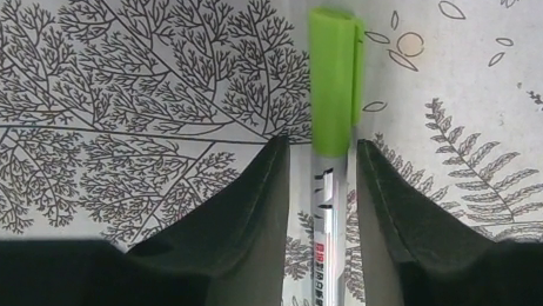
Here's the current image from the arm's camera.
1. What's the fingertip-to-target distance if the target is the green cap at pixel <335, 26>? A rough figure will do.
about 39 millimetres
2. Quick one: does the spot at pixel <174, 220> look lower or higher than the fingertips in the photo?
lower
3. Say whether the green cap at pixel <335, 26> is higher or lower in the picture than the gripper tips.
higher
